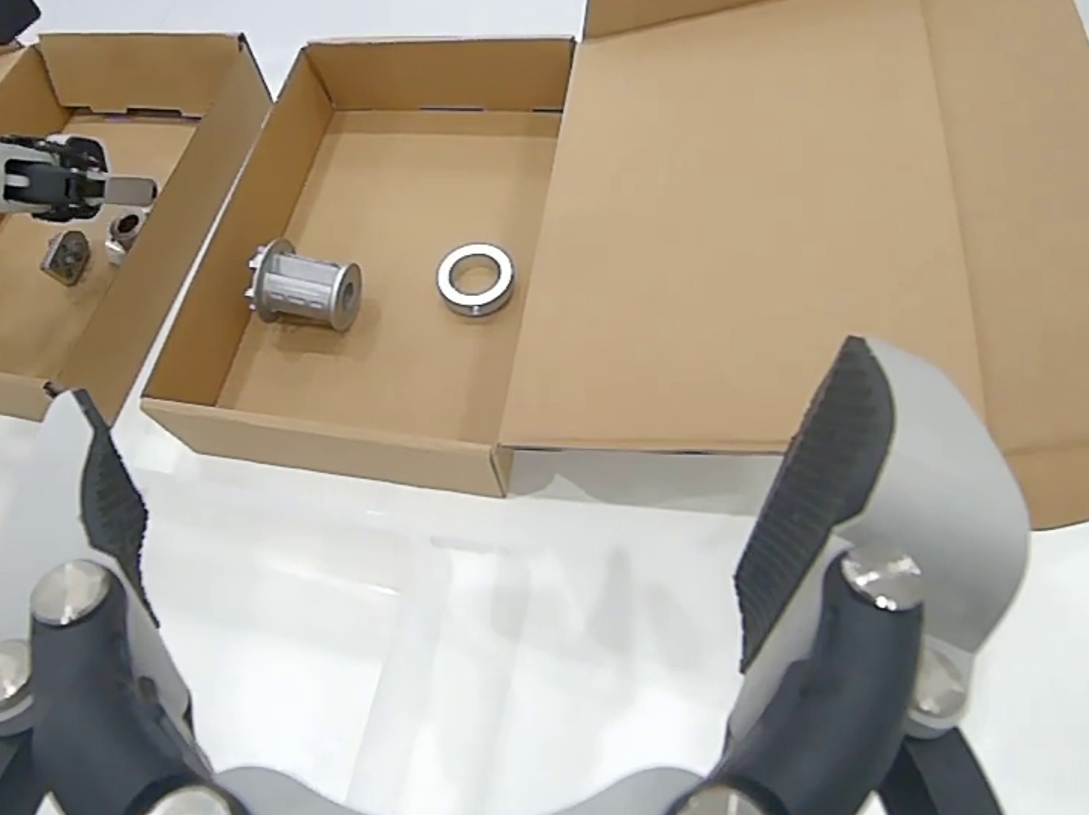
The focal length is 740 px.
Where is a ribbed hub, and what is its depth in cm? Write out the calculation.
Location: (304, 284)
Edges: (252, 277), (360, 294)
Size in pixels = sqrt((360 - 252)**2 + (294 - 277)**2) = 109 px
True size ~ 6.7 cm
Depth = focal length * true size / size in pixels = 740 * 6.7 / 109 = 45.5 cm
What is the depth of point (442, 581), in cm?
39.0
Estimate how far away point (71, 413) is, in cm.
9.8
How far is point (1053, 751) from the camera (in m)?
0.30
